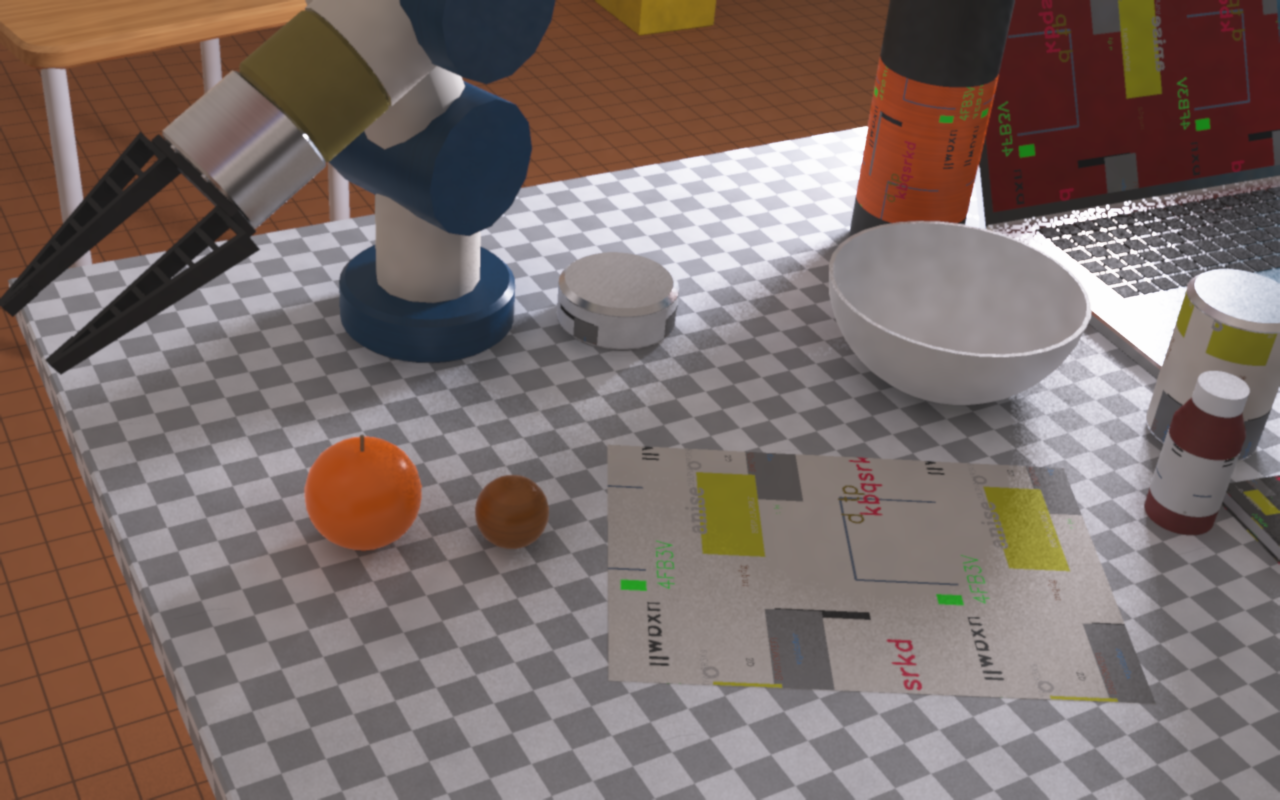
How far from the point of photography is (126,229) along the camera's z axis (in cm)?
244.1

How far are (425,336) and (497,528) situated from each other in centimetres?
20.5

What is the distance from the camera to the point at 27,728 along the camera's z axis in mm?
1610

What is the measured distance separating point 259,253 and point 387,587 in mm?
384

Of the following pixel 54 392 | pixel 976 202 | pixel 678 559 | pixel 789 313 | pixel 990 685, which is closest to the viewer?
pixel 990 685

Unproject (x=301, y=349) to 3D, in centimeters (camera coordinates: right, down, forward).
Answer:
(-22.9, -3.4, 107.5)

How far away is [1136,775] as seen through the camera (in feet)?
2.677

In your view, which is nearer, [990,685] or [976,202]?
[990,685]

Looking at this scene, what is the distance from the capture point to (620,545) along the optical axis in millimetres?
933

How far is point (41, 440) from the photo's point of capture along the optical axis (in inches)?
78.61

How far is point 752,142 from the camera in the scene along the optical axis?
9.418ft

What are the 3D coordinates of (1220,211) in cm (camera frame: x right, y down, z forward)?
(48.6, -15.8, 132.9)

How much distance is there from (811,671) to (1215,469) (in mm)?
290

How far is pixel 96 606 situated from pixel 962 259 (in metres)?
1.086

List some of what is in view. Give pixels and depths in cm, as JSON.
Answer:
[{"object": "ball", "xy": [512, 511], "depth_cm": 89.6}, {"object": "laptop", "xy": [1138, 151], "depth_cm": 133.2}]

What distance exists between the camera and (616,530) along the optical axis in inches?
37.17

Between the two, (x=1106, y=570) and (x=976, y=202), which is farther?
(x=976, y=202)

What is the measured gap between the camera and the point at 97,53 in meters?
1.900
